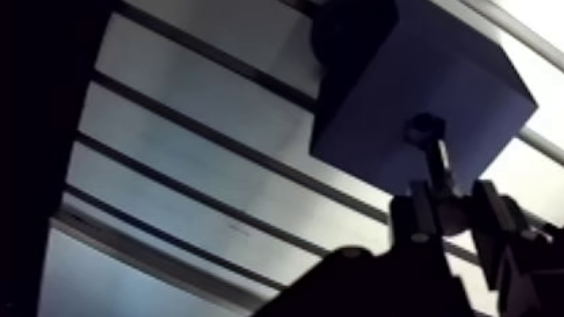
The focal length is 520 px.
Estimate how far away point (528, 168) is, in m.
0.323
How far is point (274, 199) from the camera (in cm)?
33.8
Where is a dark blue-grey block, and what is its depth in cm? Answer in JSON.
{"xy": [384, 73], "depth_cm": 21.1}
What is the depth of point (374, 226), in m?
0.350
